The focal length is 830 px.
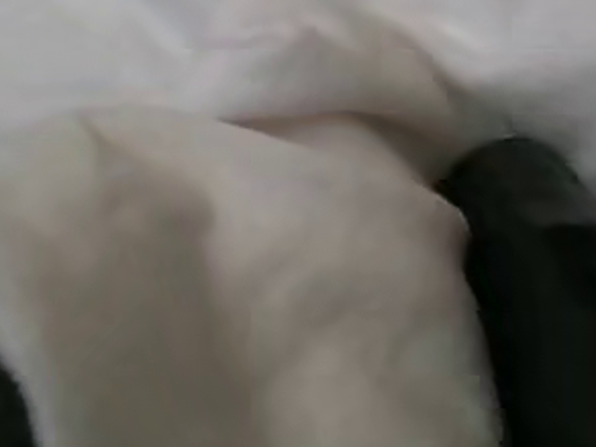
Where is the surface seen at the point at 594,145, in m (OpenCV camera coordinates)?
(0.029, -0.008, 0.083)

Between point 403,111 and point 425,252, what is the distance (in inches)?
0.75

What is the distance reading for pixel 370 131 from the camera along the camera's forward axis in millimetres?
84

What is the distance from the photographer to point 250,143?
7.7 centimetres

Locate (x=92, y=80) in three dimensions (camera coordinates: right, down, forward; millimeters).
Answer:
(-27, -19, 105)

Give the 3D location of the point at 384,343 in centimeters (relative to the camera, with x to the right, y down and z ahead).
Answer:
(0.7, 0.9, 6.5)

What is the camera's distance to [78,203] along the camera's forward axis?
63mm

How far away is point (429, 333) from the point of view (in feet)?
0.218

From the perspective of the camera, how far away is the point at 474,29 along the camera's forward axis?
8.9 centimetres

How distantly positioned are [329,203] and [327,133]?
0.040 ft

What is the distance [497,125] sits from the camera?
0.285ft

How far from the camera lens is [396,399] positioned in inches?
2.46

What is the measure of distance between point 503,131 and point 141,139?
0.124ft

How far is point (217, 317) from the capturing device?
63mm

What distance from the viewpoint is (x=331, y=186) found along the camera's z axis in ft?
0.244
